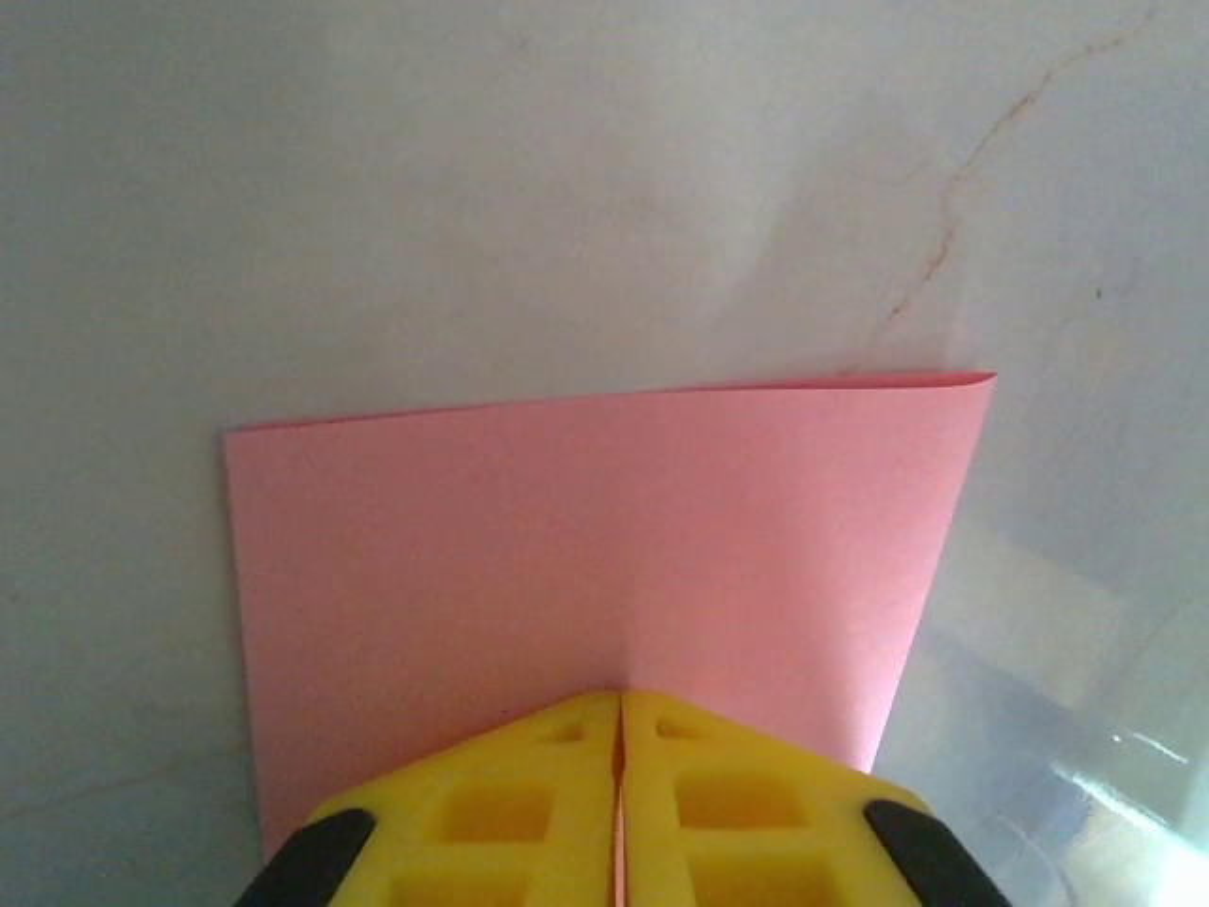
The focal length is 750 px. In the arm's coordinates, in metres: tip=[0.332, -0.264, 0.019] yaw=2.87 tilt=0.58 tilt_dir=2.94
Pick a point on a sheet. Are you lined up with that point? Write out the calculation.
Sheet: pixel (586, 558)
Going straight down, the gripper lands at: (615, 726)
Offset right in the image ≈ -0.004 m
Offset up in the image ≈ 0.027 m
Image right, in the arm's axes = (cos(yaw), sin(yaw)) = (cos(2.87), sin(2.87)) = (-0.963, 0.268)
Image up, in the arm's axes = (-sin(yaw), cos(yaw)) = (-0.268, -0.963)
Move = offset right × image right + offset up × image up = -0.004 × (-0.963, 0.268) + 0.027 × (-0.268, -0.963) = (-0.003, -0.027) m
Goal = tip + move = (0.332, -0.264) + (-0.003, -0.027) = (0.329, -0.291) m
Distance to move = √((-0.003)² + (-0.027)²) = 0.027 m
Lined up (within 0.02 m)? 0.027 ≥ 0.02, so no
